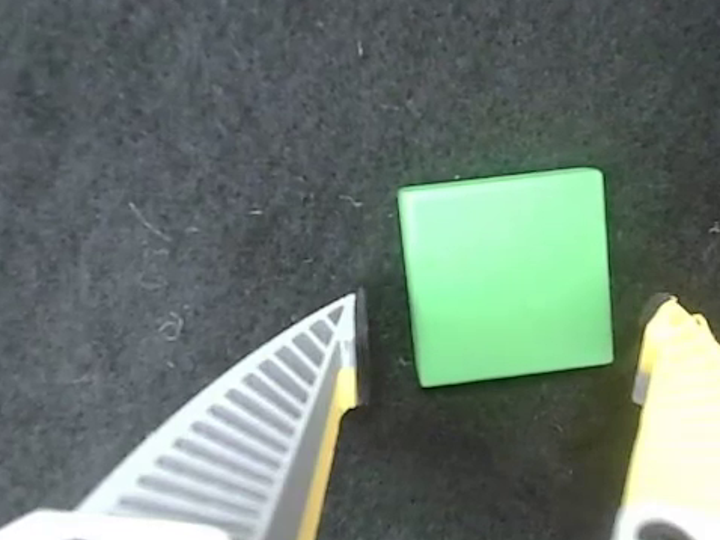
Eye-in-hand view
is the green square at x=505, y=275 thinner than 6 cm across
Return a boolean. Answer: true
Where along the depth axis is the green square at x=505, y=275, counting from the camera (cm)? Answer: 12.7 cm
